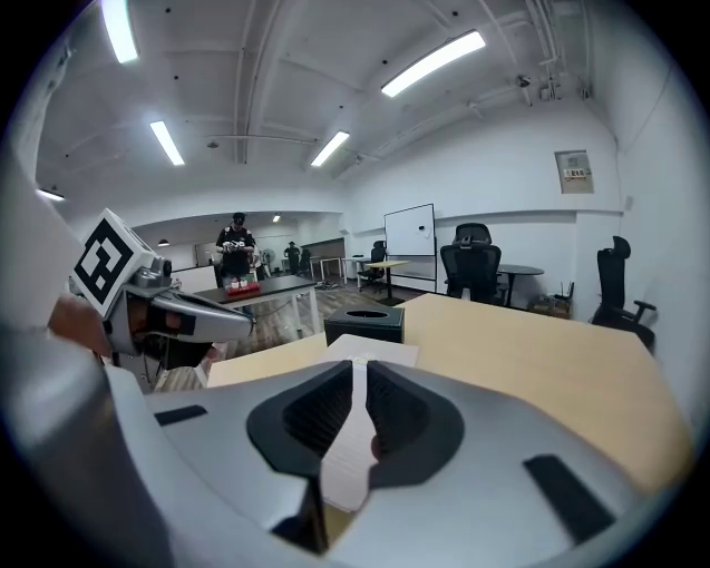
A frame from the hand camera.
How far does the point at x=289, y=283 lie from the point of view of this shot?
1.54 m
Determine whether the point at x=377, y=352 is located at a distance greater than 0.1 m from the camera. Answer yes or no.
yes
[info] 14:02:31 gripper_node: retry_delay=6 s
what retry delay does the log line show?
6 s
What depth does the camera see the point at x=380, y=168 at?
3.37 m
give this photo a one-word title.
workspace
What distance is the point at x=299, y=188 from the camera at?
3.94 m
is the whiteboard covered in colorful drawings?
no, it looks blank
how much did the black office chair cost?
i can't tell what the chair cost from a photo.
